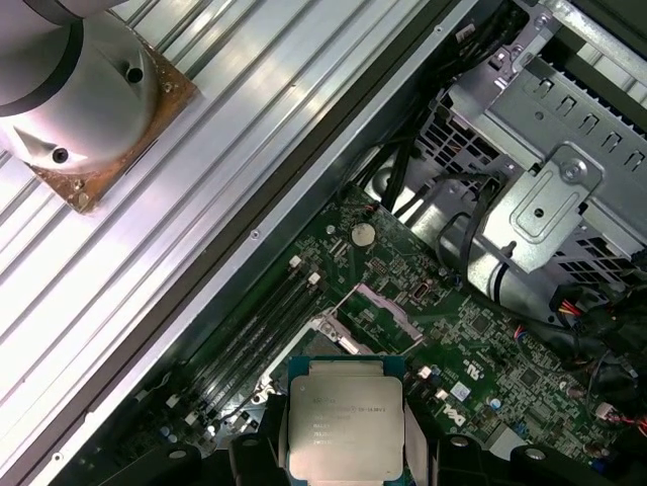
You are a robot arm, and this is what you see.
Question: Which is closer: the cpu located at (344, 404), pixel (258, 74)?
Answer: cpu located at (344, 404)

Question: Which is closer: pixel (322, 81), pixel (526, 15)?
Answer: pixel (526, 15)

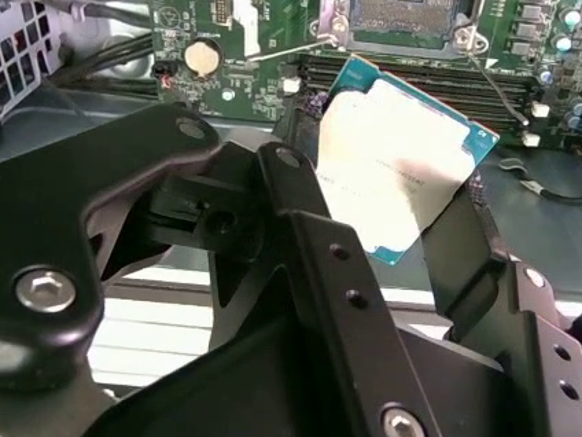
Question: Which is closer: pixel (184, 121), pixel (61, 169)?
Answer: pixel (61, 169)

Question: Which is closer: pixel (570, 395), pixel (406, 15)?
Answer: pixel (570, 395)

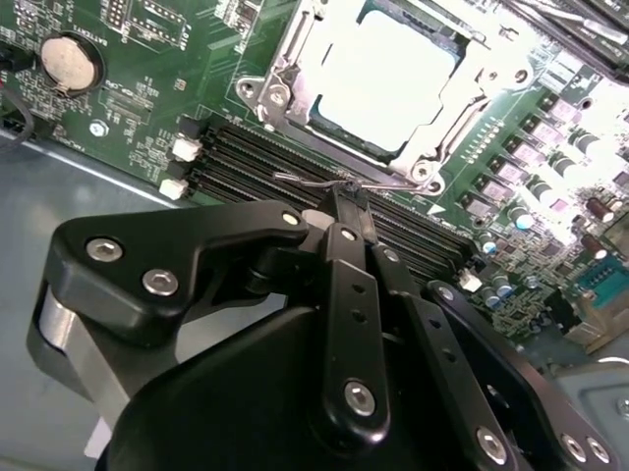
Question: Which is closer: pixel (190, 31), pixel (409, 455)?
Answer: pixel (409, 455)

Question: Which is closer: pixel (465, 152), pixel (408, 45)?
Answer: pixel (408, 45)

